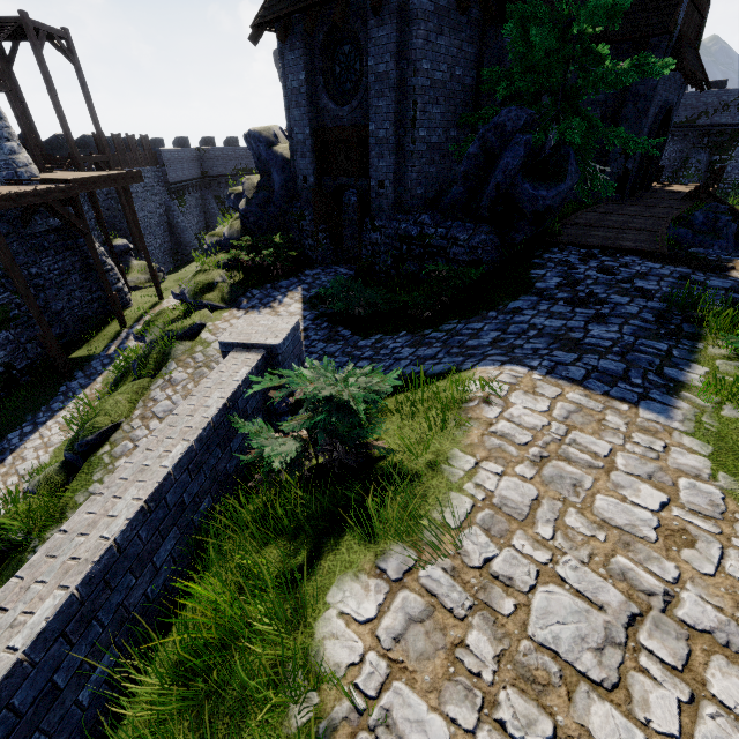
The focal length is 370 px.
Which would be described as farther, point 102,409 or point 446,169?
point 446,169

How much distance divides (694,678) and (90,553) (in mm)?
3940

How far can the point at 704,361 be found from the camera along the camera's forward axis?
4867mm

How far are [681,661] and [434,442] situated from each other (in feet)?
7.34

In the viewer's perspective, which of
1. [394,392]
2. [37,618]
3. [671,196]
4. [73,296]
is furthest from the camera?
[671,196]

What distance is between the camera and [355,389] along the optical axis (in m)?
3.42

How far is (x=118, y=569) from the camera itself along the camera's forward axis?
2.94 metres

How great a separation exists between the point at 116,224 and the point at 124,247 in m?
3.62

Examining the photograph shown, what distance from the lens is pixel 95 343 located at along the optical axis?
1540 cm

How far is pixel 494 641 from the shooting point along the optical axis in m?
2.19

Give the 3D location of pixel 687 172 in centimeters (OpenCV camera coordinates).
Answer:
(3005, -1860, 3491)

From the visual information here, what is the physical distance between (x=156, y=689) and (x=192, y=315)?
10697mm

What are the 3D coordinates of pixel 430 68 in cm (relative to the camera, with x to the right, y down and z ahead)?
(163, -806, 991)

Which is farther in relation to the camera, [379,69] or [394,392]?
[379,69]

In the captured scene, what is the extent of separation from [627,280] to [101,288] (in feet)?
66.7

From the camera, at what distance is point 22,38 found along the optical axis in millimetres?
20047

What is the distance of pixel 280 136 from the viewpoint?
1560cm

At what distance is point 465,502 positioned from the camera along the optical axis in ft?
9.00

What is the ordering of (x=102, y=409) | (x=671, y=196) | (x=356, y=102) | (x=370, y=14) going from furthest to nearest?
(x=671, y=196), (x=356, y=102), (x=370, y=14), (x=102, y=409)

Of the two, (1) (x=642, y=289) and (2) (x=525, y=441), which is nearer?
(2) (x=525, y=441)

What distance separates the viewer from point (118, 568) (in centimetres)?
294

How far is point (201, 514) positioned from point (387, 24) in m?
12.0

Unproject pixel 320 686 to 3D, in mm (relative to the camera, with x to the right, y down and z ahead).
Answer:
(-280, 1806, 2105)
